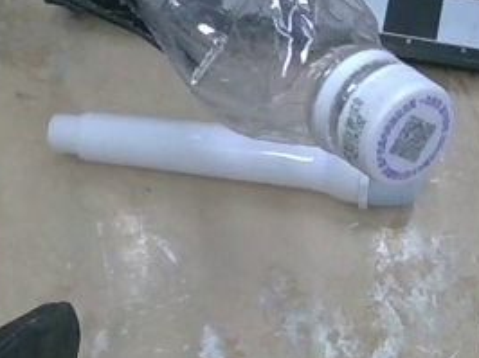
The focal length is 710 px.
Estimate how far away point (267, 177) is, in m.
0.428
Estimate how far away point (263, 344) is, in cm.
42.5
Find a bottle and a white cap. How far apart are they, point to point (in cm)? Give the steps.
Bottle: pixel (262, 26), depth ≈ 20.1 cm
White cap: pixel (382, 116), depth ≈ 17.2 cm
Offset across the image ≈ 4.3 cm
Depth offset = 20.1 − 17.2 = 2.9 cm
Distance = √(offset across the image² + depth offset²) = √(4.3² + 2.9²) = 5.2 cm
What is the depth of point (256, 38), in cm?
20.2
